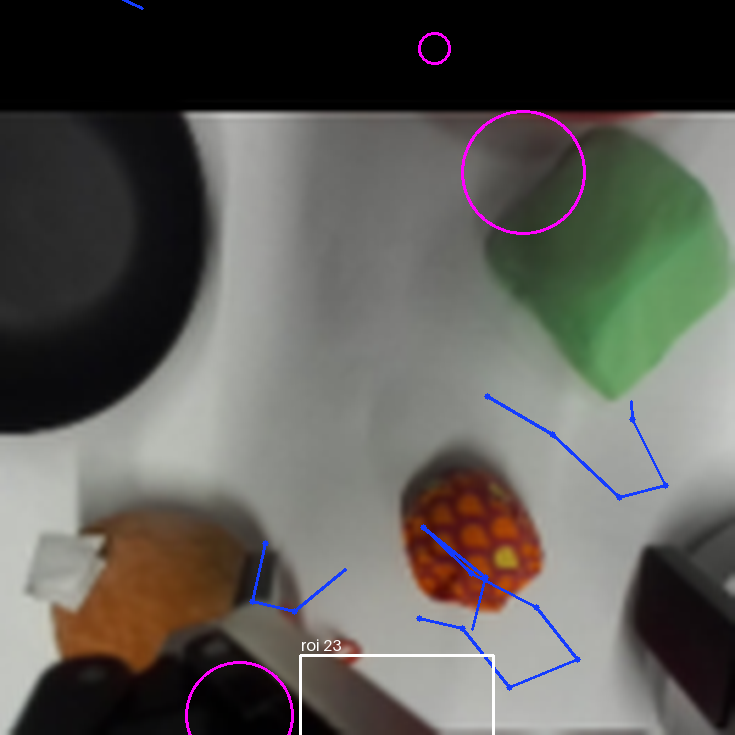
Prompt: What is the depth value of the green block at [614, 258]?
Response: around 30.0 cm

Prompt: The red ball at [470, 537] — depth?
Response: around 30.6 cm

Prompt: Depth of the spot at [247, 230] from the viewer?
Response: around 32.8 cm

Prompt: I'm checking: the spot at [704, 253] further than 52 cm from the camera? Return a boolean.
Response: false

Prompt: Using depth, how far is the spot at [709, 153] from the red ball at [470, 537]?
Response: around 20.9 cm

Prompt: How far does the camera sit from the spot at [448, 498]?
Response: around 31.5 cm

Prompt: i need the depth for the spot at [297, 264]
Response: around 33.2 cm

